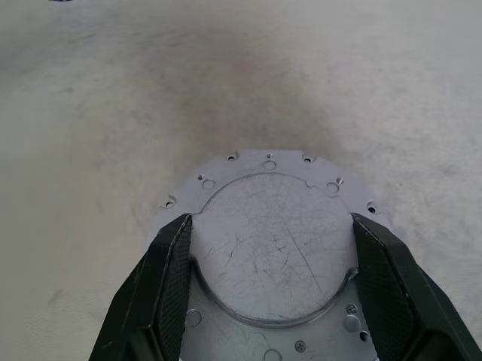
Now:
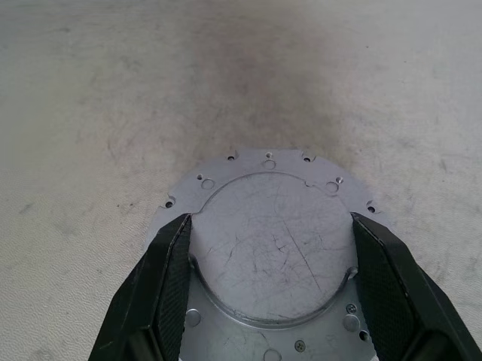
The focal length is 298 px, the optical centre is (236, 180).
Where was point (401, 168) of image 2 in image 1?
[449, 200]
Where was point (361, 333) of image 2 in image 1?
on the gripper
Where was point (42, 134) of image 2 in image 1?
[60, 206]
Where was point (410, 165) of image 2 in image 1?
[458, 195]
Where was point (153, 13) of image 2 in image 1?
[155, 62]
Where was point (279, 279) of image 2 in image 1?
moved
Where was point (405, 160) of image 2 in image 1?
[451, 190]
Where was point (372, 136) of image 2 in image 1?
[410, 168]
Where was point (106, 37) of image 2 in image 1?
[112, 92]
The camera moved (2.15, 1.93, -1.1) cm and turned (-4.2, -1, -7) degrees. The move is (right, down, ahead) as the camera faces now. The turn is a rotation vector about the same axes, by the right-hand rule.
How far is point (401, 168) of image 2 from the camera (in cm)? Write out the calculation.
Match in image 1: (449, 200)
Lens distortion: small
With the camera's turn undone = (449, 200) rotated by (4.2, 1, 7) degrees = (453, 205)
Parallax in x = 453 - 401 = 52 px
Pixels from centre = 453 - 236 = 217 px
Depth = (focal length × move right - pixels from centre × move ahead) / parallax = (298 × 2.15 - 217 × (-1.1)) / 52 = (640.7 - (-238.7)) / 52 = 879.4 / 52 = 16.9 cm
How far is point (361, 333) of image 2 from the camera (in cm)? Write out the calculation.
Match in image 1: it moves with the camera, so can't triangulate
Estimated depth ≈ 8.9 cm
